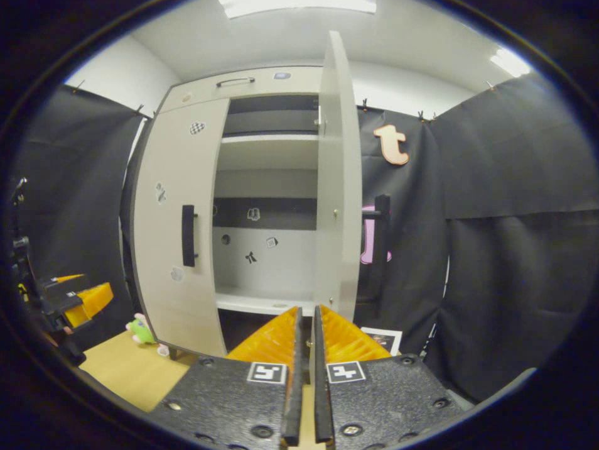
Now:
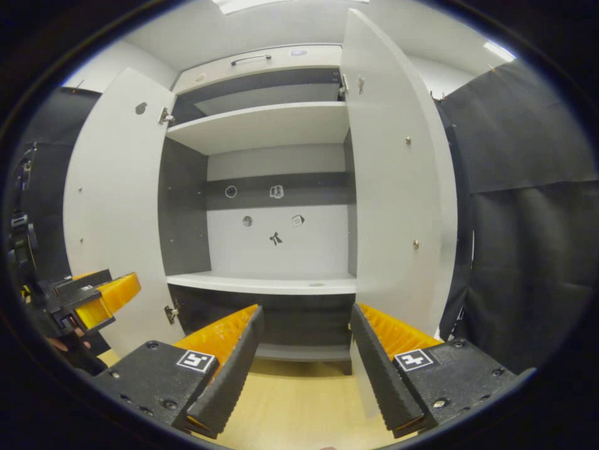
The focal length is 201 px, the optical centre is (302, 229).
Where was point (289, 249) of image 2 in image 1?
[262, 269]
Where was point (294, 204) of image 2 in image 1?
[269, 227]
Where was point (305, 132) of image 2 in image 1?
[282, 160]
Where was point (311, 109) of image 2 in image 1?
[285, 142]
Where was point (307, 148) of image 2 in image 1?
[285, 173]
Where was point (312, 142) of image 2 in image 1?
[290, 168]
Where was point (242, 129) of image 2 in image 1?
[223, 155]
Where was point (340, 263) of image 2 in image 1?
[309, 283]
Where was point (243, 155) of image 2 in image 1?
[225, 176]
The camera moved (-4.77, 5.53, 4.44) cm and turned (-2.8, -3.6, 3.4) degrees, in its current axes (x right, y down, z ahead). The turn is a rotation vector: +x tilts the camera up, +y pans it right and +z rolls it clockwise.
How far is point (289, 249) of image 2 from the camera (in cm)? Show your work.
Same point in image 1: (262, 269)
Lens distortion: too large to triangulate
Depth by eye ≈ 67.5 cm
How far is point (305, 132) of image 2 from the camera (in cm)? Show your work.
Same point in image 1: (282, 160)
Lens distortion: too large to triangulate
Depth by eye ≈ 51.9 cm
